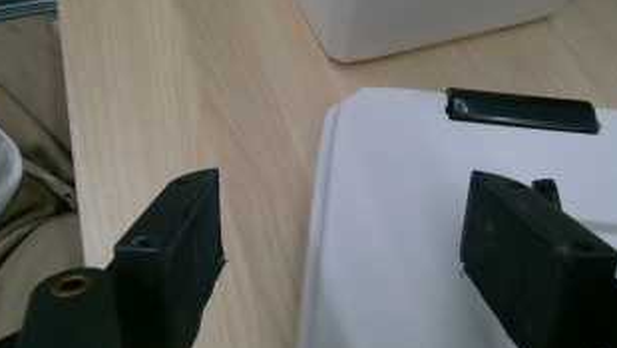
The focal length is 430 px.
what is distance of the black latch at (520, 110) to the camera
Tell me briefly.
I'd estimate 19.8 centimeters.
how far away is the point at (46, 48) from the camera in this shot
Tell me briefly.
I'd estimate 34.7 centimeters.
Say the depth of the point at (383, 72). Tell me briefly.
It's 24.6 centimeters away.
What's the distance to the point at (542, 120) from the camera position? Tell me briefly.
Looks like 19.6 centimeters.
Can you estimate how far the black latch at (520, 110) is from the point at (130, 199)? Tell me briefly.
18.5 centimeters or so.
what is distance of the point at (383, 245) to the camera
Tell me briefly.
Estimated at 16.9 centimeters.
